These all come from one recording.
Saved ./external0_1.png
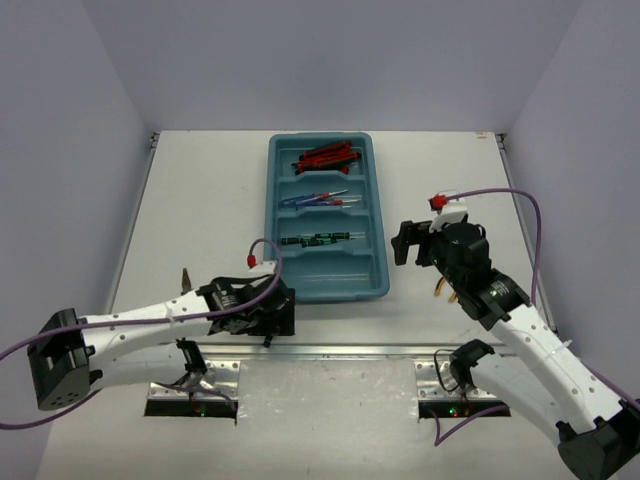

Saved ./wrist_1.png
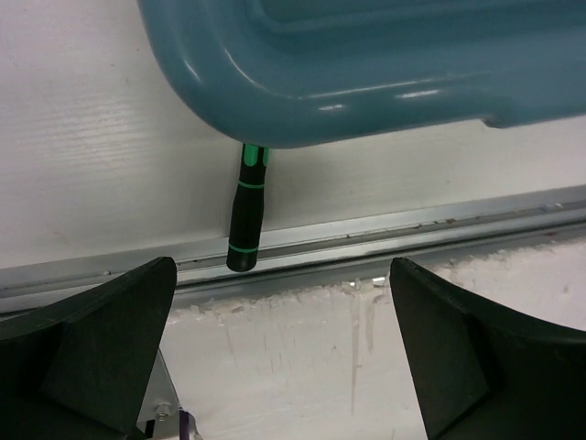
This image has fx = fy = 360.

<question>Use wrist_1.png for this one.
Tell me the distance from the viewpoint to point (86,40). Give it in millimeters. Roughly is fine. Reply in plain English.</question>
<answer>About 145 millimeters.</answer>
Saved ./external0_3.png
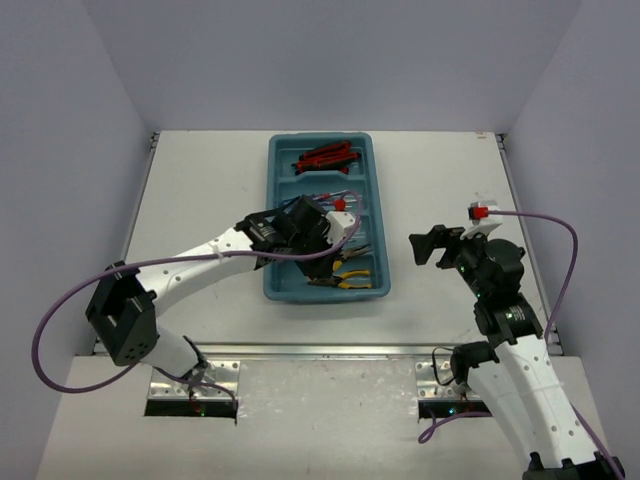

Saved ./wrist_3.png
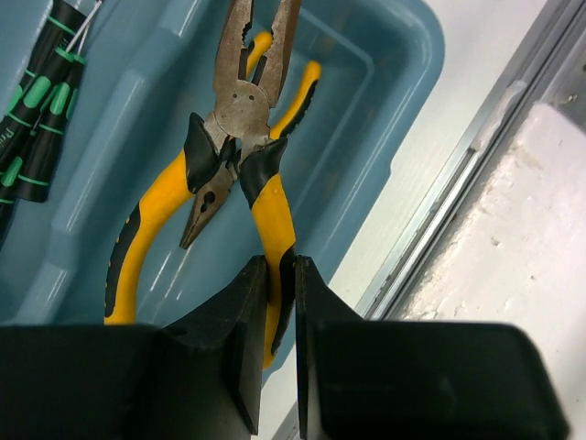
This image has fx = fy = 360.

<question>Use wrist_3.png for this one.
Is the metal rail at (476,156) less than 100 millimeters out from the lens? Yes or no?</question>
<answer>no</answer>
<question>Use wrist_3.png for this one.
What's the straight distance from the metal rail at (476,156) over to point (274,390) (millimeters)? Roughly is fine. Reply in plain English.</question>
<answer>Somewhere around 272 millimeters.</answer>
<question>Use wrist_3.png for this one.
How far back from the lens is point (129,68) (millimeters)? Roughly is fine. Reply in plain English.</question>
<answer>Roughly 178 millimeters from the viewpoint.</answer>
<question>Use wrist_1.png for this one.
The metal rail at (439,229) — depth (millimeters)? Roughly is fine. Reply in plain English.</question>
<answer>Its depth is about 227 millimeters.</answer>
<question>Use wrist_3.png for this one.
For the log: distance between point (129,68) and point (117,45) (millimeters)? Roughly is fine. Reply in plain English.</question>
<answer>~72 millimeters</answer>
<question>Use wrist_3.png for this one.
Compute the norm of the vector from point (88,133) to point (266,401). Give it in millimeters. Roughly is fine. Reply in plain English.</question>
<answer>Close to 258 millimeters.</answer>
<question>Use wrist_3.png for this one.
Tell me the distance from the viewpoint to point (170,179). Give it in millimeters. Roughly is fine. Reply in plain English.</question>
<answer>About 127 millimeters.</answer>
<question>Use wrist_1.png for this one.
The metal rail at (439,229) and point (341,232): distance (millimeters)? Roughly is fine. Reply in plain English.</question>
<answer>approx 66 millimeters</answer>
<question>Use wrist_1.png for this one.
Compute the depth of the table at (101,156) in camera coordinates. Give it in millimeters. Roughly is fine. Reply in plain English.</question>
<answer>Maybe 167 millimeters.</answer>
